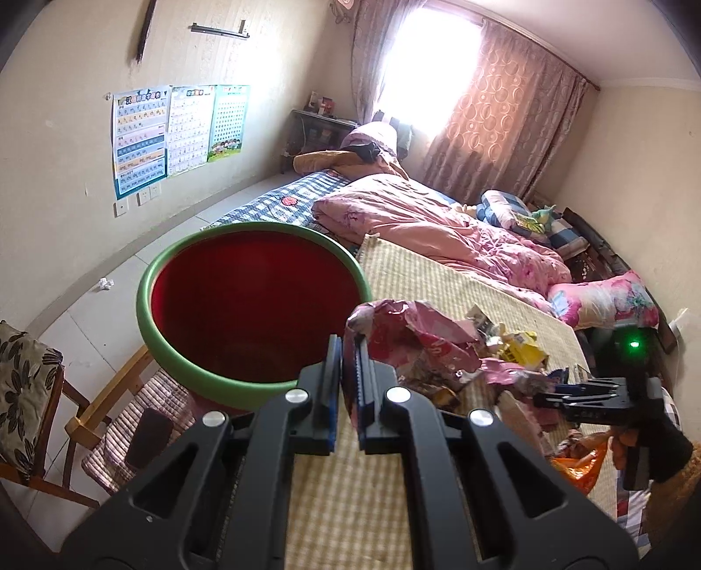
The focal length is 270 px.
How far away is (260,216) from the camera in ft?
3.443

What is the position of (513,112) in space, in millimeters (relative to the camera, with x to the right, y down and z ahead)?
(1654, -1642, 1970)

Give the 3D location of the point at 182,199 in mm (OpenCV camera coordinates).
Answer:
(-1137, -520, 1541)

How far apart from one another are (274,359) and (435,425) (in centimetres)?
36.0

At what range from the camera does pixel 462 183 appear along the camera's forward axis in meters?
2.584

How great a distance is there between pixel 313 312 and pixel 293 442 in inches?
12.07

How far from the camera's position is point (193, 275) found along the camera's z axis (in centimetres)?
30.0

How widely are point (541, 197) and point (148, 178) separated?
11.183 ft

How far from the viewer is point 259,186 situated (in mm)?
2358

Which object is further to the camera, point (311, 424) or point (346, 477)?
point (346, 477)

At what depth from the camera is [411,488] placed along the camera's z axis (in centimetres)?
4.6

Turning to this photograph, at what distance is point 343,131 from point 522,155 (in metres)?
1.929

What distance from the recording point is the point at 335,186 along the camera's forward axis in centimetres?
153.7

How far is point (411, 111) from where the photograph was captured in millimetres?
2379

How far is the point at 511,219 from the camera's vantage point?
1.549 m

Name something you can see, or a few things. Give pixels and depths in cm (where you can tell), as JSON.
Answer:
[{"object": "pink quilt", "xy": [438, 219]}, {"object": "crumpled pink wrapper", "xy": [408, 338], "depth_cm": 14.8}, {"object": "wooden chair", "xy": [99, 414]}]

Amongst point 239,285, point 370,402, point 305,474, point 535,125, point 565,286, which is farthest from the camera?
point 535,125

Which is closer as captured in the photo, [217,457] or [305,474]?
[217,457]
